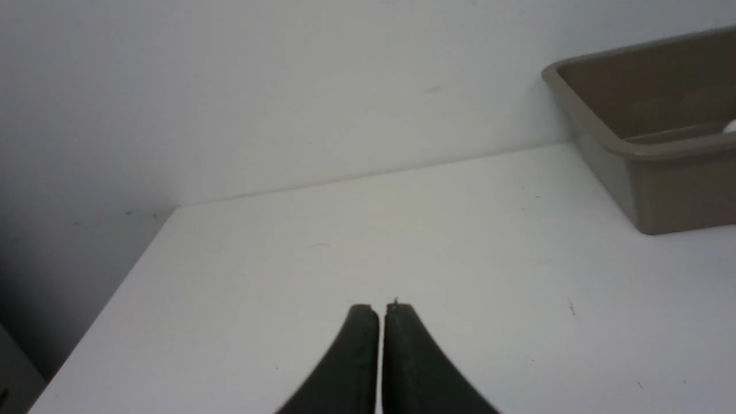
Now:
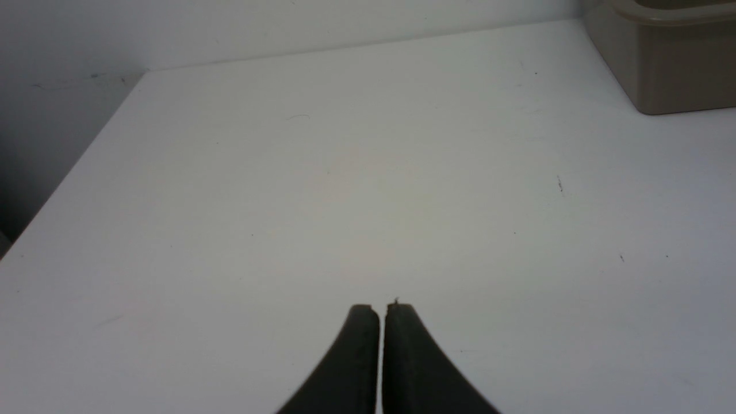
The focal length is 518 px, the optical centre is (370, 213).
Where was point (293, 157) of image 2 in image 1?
[314, 287]
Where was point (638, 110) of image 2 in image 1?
[639, 230]
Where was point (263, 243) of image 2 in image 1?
[287, 377]
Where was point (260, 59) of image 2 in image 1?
[281, 191]
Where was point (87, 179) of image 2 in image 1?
[119, 316]
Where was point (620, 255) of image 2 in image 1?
[636, 381]
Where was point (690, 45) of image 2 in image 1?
[677, 174]
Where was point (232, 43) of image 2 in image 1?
[256, 179]
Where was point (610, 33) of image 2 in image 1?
[603, 161]
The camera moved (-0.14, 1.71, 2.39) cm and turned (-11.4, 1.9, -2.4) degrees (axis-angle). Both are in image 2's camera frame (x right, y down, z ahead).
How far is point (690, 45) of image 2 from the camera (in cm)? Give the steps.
Same point in image 1: (677, 174)
Lens distortion: small
Without the rotation = (677, 174) rotated by (11.4, -1.9, 2.4) degrees = (667, 82)
Shift in y = 82 - 45 = 37 px
Pixels from centre = 82 - 213 = -131 px
Depth = (focal length × move down - pixels from centre × move ahead) / shift = (518 × 1.71 - (-131) × 2.39) / 37 = (885.78 - (-313.09)) / 37 = 1198.87 / 37 = 32.4 cm
